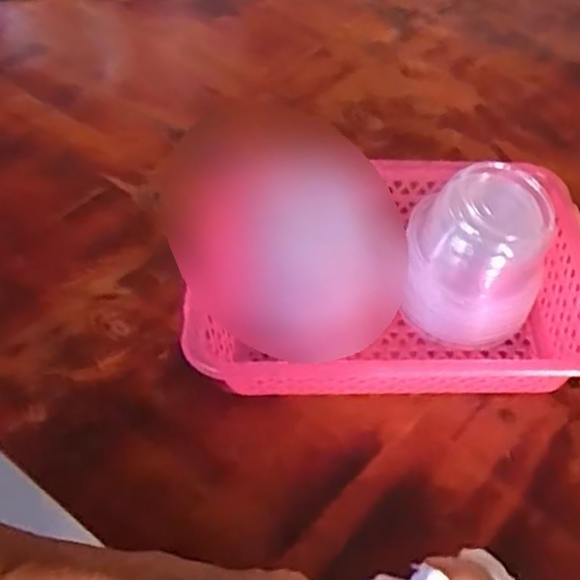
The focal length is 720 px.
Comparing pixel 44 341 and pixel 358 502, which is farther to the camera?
pixel 44 341

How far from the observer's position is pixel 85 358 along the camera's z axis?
595 mm

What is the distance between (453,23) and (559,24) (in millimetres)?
170

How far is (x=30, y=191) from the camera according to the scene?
711mm

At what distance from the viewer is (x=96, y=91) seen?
2.723 ft

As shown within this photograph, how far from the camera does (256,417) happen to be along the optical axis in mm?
563

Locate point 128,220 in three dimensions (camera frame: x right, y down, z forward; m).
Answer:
(-0.150, -0.067, 0.701)

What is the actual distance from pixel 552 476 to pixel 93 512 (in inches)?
12.63

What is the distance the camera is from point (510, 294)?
1.842 ft

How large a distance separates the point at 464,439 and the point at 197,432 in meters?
0.196

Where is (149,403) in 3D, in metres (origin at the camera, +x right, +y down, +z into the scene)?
(-0.103, 0.083, 0.571)

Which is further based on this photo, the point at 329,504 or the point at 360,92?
the point at 360,92

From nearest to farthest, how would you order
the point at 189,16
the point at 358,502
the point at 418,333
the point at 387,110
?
the point at 358,502
the point at 418,333
the point at 387,110
the point at 189,16

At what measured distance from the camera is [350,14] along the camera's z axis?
97.4cm

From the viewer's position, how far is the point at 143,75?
0.849m

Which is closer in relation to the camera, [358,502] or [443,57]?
[358,502]

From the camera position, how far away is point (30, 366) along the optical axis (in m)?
0.592

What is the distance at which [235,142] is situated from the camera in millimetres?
775

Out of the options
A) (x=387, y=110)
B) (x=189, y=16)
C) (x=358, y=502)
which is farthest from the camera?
(x=189, y=16)

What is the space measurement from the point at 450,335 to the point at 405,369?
0.114 meters

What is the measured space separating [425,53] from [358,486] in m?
0.599

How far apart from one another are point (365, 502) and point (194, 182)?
0.366m

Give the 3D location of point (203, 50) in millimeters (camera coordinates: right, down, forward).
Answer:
(-105, -293, 882)
